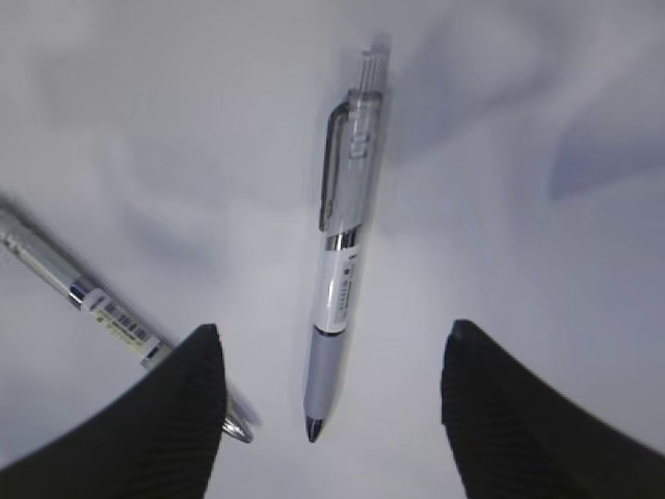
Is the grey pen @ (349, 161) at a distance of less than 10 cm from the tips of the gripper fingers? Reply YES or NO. YES
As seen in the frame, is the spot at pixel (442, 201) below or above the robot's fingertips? above
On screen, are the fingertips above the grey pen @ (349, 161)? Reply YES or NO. NO
